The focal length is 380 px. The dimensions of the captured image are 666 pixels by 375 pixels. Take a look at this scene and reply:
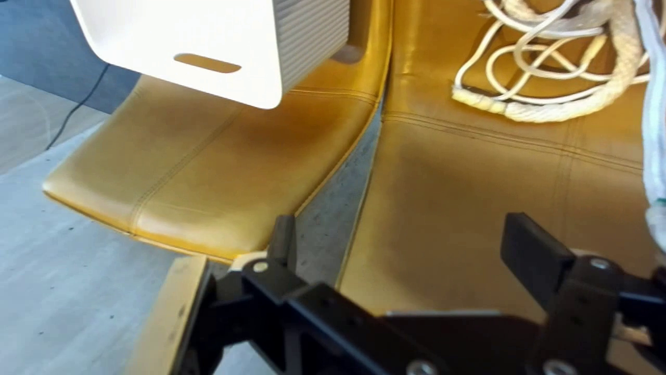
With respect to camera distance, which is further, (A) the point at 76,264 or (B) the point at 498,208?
(A) the point at 76,264

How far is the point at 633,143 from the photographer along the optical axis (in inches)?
15.89

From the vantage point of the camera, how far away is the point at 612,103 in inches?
15.52

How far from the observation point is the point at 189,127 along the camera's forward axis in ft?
1.741

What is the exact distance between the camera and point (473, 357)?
0.082m

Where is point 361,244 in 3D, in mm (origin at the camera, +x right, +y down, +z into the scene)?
(29, 55, 376)

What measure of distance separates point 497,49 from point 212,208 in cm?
35.0

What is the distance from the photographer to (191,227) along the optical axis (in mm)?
398

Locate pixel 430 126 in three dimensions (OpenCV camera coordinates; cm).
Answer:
(11.9, -7.4, 46.0)

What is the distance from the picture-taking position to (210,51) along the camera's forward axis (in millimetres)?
520

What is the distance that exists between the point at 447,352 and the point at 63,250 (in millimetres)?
675

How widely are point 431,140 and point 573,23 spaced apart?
6.93 inches

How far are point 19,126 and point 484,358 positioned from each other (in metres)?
2.293

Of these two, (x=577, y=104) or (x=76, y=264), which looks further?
(x=76, y=264)

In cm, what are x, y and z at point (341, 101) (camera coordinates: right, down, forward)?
(1.1, -10.8, 47.8)

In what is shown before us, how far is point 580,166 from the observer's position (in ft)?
1.378

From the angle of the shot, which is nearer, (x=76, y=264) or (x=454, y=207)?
(x=454, y=207)

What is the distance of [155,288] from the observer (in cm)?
55.5

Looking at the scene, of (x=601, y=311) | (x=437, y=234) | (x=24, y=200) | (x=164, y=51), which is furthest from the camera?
(x=24, y=200)

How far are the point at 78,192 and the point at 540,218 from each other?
52.7 cm

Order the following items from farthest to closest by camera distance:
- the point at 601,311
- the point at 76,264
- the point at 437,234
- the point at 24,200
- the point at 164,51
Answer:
1. the point at 24,200
2. the point at 76,264
3. the point at 164,51
4. the point at 437,234
5. the point at 601,311

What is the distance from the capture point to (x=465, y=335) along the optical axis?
0.089 metres

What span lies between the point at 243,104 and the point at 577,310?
1.695 feet
